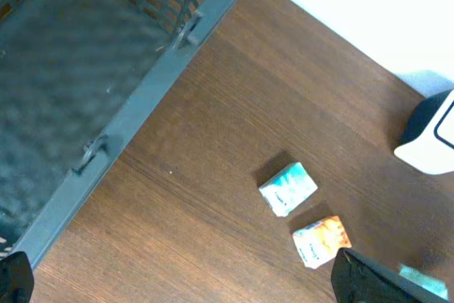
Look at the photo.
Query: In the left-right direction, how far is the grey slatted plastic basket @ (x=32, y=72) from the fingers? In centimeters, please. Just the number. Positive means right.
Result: -21
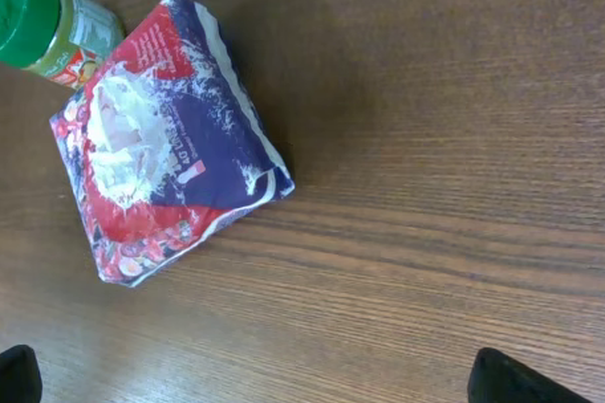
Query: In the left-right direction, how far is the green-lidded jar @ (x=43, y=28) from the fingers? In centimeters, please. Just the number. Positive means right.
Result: -13
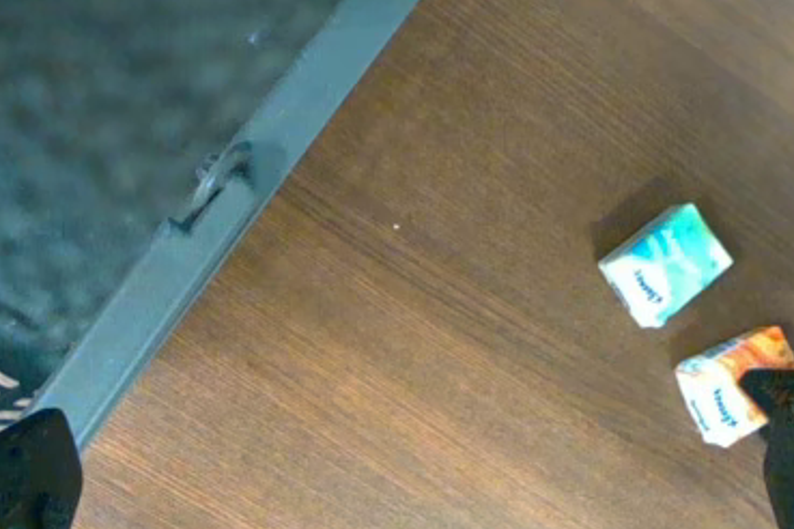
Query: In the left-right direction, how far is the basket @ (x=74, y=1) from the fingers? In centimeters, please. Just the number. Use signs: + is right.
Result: -22
